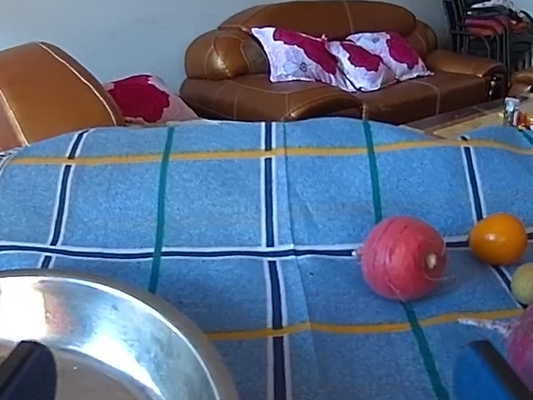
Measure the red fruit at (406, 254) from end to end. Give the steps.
True size ≈ 4.9 cm
Edges: (376, 291), (430, 225)
Size in the image = sqrt((430 - 376)^2 + (291 - 225)^2) = 85 px
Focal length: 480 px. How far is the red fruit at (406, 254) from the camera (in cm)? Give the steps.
Depth = focal length * true size / size in the image = 480 * 4.9 / 85 = 27.7 cm
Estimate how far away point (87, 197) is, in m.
0.341
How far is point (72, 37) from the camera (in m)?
2.203
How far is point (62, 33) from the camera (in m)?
2.164
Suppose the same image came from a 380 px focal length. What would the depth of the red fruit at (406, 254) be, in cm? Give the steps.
Depth = focal length * true size / size in the image = 380 * 4.9 / 85 = 21.9 cm
